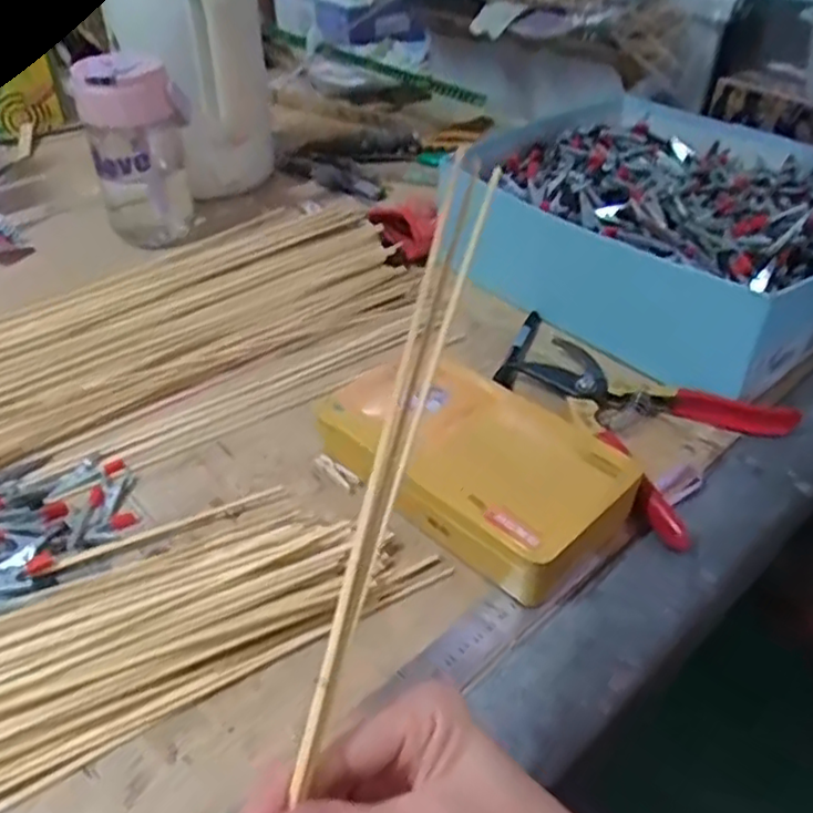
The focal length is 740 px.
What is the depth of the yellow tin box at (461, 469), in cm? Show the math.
Edge pixels: (362, 374), (603, 547)
Physical size across the line of sight: about 18.3 cm
Size in the image = sqrt((603 - 362)^2 + (547 - 374)^2) = 297 px
Depth = focal length * physical size / size in the image = 740 * 18.3 / 297 = 45.6 cm
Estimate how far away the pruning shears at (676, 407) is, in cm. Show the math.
Edge pixels: (496, 373), (690, 547)
Physical size across the line of sight: about 17.9 cm
Size in the image = sqrt((690 - 496)^2 + (547 - 373)^2) = 261 px
Depth = focal length * physical size / size in the image = 740 * 17.9 / 261 = 50.8 cm
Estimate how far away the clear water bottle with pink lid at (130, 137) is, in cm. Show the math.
Edge pixels: (114, 51), (172, 243)
Physical size across the line of sight: about 18.4 cm
Size in the image = sqrt((172 - 114)^2 + (243 - 51)^2) = 201 px
Depth = focal length * physical size / size in the image = 740 * 18.4 / 201 = 67.7 cm
